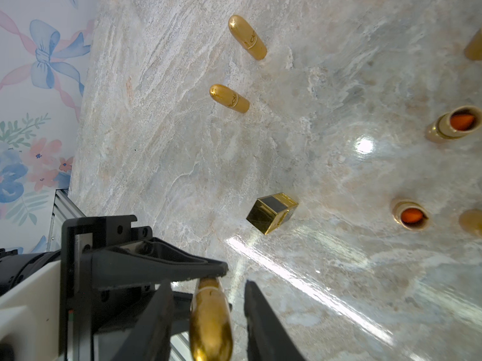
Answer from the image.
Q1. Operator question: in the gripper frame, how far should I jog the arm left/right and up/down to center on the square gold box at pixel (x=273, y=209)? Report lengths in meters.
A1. Right 0.053 meters, down 0.028 meters.

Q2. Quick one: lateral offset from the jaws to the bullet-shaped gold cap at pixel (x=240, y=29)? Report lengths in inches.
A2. Right 1.1 inches.

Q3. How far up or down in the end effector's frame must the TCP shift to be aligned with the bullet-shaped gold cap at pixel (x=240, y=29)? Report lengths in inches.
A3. Up 4.3 inches.

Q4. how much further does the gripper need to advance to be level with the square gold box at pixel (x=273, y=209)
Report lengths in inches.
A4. 3.7 inches.

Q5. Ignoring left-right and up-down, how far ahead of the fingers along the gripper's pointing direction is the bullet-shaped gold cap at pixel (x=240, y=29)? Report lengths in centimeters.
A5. 19.6 centimeters.

